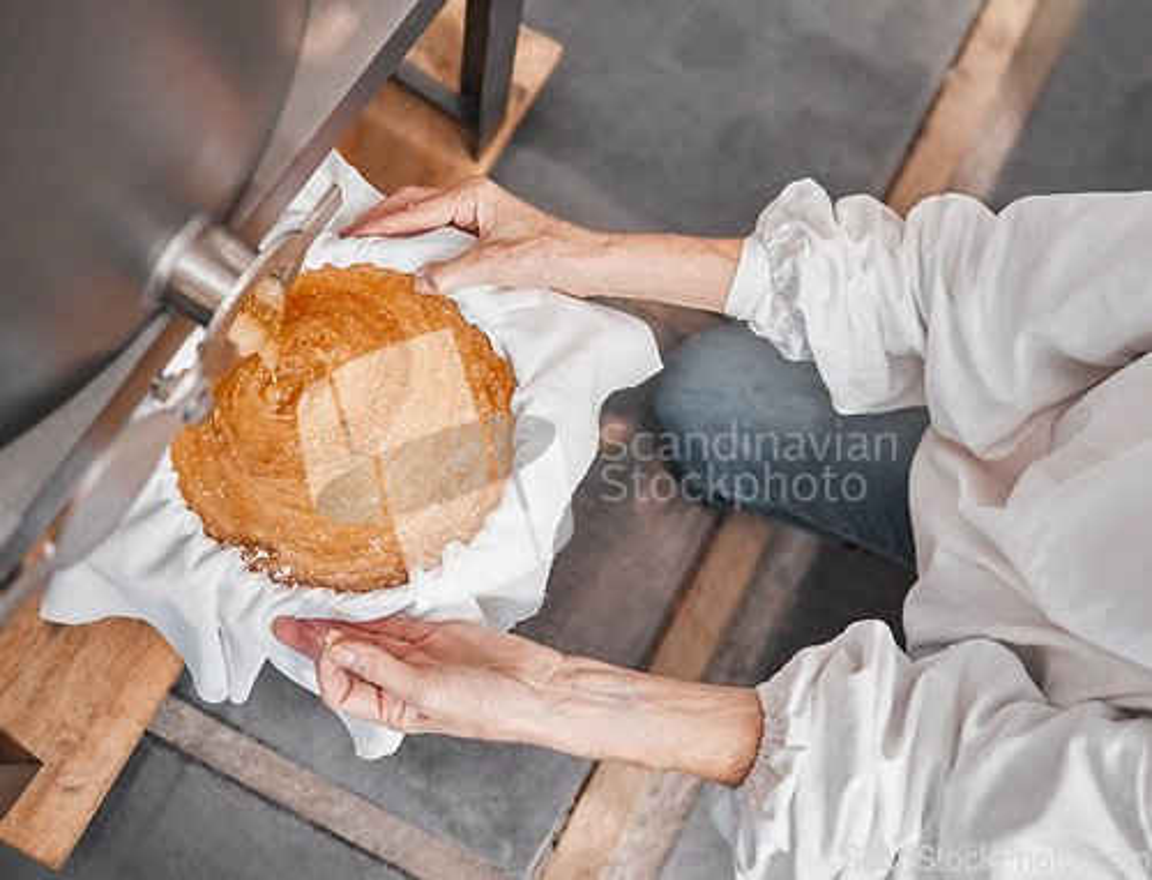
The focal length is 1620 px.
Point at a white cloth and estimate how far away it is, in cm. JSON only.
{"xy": [466, 574], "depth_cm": 94.9}
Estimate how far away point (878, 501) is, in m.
1.160
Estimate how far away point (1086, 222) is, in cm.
95.0
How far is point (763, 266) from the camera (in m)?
1.046
